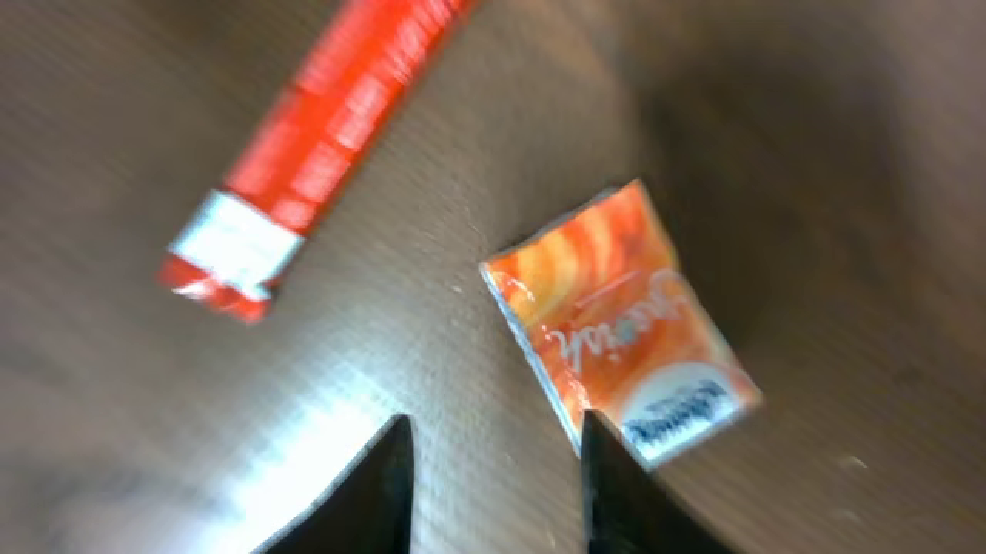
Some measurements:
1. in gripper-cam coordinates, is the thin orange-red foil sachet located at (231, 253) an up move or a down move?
up
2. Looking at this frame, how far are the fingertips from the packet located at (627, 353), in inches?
2.0 inches
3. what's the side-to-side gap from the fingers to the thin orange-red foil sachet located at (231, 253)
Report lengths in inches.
left 3.1 inches
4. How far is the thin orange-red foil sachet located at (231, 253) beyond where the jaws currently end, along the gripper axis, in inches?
2.8 inches
